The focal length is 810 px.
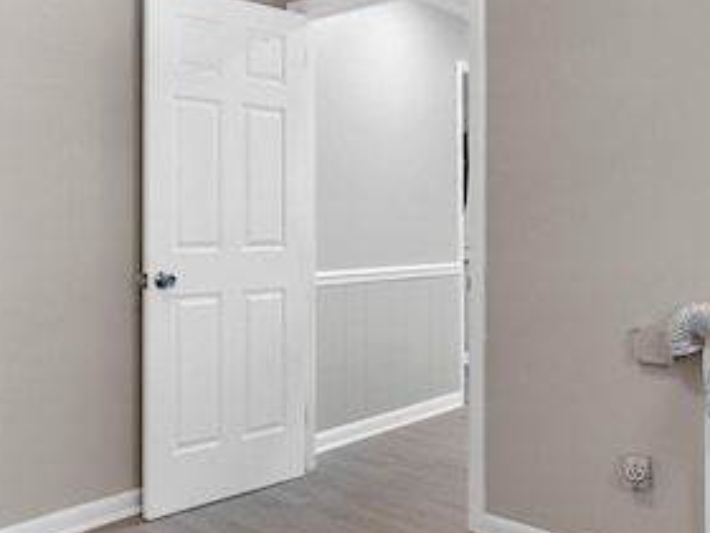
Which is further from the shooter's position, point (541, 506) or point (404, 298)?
point (404, 298)

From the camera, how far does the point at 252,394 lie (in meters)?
3.48

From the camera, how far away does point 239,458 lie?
11.3ft

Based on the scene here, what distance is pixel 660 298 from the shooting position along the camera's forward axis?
109 inches

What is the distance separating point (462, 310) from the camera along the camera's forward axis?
17.8 feet

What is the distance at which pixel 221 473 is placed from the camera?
335cm

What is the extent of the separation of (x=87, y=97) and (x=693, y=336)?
2198mm

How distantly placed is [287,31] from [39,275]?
1.54 meters

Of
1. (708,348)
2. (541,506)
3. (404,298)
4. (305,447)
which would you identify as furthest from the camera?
(404,298)

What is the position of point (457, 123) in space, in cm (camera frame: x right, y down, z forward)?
(64, -94, 546)

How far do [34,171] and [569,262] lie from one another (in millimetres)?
1909

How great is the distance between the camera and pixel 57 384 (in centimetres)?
291

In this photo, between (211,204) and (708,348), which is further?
(211,204)

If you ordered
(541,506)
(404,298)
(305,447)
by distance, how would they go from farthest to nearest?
(404,298)
(305,447)
(541,506)

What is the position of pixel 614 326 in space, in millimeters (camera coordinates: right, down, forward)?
(834, 190, 2863)

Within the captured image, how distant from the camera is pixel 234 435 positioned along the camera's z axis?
341 centimetres

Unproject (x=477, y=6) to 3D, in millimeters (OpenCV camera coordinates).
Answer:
(443, -974, 3111)

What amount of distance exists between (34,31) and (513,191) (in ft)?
5.99

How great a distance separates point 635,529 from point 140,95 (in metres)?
2.34

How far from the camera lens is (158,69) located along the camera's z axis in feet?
9.89

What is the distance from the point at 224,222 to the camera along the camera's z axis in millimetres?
3302

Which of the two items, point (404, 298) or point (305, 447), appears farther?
point (404, 298)

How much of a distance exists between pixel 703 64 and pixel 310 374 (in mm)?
2007
